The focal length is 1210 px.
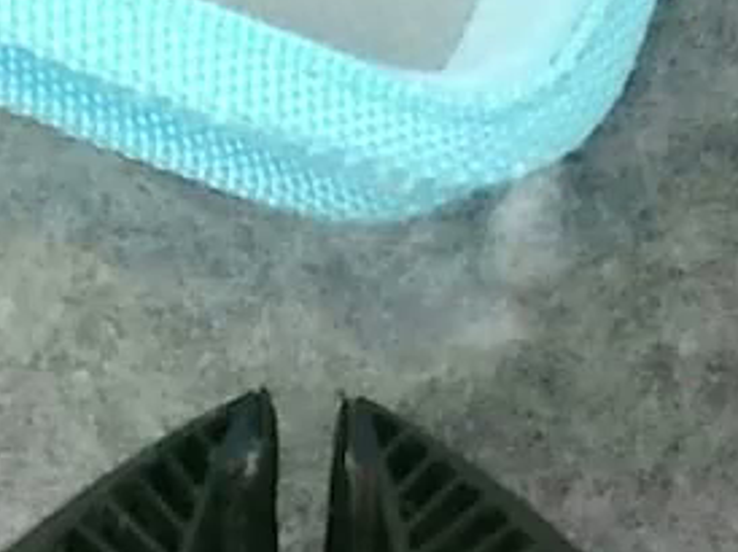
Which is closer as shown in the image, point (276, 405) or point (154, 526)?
point (154, 526)

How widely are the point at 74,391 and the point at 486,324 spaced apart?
4.7 centimetres

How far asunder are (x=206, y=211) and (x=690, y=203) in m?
0.057

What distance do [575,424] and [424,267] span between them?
2.5cm

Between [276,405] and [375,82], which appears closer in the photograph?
[375,82]

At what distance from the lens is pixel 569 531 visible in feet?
0.461

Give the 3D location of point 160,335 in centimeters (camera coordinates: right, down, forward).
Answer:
(-2.3, 0.7, 13.5)

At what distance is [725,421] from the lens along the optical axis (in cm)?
14.4

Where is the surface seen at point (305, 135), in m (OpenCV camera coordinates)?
(-0.006, -0.013, 0.114)

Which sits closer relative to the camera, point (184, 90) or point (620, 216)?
point (184, 90)

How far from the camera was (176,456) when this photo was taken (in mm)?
117

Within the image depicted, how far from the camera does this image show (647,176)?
144mm

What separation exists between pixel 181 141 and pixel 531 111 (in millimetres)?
37

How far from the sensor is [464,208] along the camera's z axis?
14.1 centimetres

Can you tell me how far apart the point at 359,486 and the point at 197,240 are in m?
0.037

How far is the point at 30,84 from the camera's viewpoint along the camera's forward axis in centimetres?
12.6

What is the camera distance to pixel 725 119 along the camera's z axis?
14.6 centimetres

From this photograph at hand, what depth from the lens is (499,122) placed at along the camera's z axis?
11.9cm

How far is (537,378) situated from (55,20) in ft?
0.220

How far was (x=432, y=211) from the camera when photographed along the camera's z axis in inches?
5.50

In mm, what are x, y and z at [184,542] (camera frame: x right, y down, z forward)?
(-16, 23, 107)
